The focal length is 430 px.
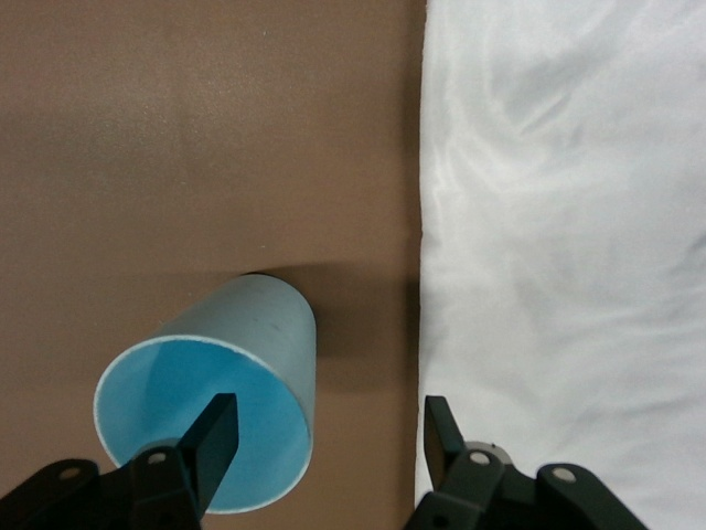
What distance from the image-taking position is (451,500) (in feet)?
0.289

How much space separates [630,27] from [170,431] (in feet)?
0.784

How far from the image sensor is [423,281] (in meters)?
0.200

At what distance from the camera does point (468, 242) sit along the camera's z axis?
0.191 meters

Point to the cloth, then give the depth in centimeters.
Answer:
(573, 220), 18.7 centimeters

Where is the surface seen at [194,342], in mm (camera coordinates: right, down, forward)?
(-78, 35, 205)

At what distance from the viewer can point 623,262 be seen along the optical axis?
0.632 ft

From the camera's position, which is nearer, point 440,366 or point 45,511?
point 45,511

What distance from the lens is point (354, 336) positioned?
0.728 feet

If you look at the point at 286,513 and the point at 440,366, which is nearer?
the point at 440,366

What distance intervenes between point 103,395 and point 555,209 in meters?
0.190

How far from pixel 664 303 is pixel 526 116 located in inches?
4.36

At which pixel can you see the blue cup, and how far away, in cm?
(199, 387), 19.6 cm

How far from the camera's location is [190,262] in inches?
8.42

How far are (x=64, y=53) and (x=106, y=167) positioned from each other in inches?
1.93

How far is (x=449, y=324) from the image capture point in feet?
0.673

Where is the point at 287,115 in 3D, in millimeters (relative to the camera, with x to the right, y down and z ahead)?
(-30, -68, 187)

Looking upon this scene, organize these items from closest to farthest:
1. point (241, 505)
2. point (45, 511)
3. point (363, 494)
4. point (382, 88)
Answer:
point (45, 511) → point (241, 505) → point (382, 88) → point (363, 494)

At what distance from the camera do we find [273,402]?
7.78 inches
